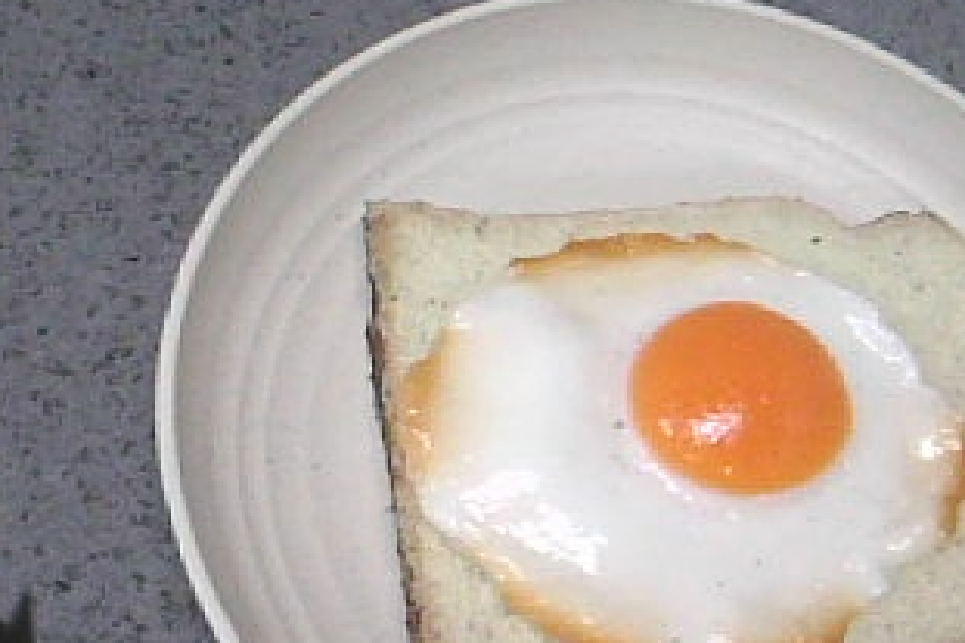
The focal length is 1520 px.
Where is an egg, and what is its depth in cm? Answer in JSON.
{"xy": [684, 442], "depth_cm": 27.8}
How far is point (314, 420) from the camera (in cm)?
29.5
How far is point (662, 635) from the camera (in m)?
0.263
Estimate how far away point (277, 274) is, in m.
0.302
